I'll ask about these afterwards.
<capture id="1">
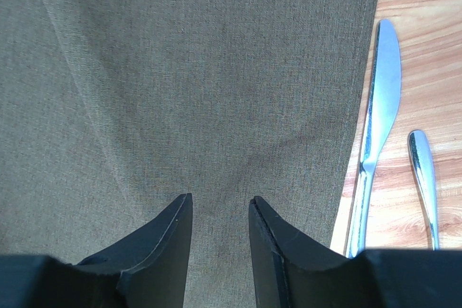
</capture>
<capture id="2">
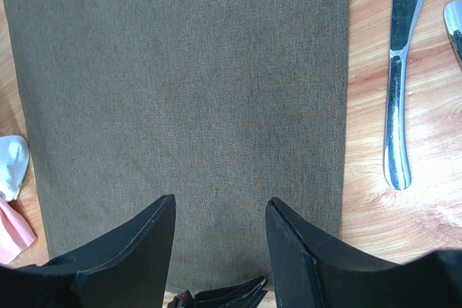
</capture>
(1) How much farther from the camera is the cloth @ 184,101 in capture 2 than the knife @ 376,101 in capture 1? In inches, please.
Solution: 4.1 inches.
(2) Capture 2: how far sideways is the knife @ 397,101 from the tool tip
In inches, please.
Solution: Right: 5.7 inches.
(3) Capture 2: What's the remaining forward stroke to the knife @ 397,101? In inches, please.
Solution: 4.5 inches.
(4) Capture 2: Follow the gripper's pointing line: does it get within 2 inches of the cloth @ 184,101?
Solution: Nope.
